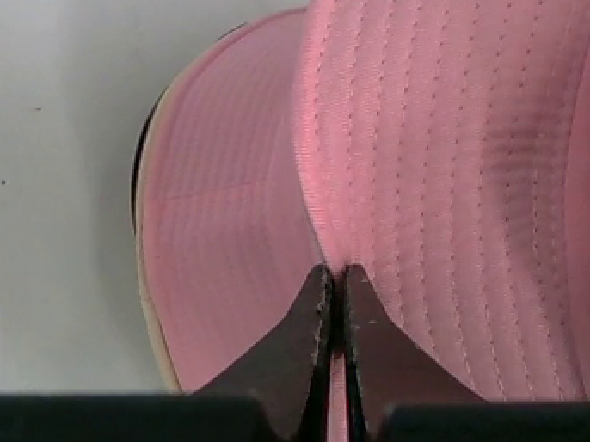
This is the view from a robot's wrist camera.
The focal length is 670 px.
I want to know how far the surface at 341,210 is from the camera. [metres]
0.146 metres
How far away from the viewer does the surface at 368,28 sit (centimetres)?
15.1 centimetres
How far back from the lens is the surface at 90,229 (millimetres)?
371 millimetres
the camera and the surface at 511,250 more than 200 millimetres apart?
no
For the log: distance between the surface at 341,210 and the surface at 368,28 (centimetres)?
4.2 centimetres
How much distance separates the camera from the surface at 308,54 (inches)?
5.7 inches
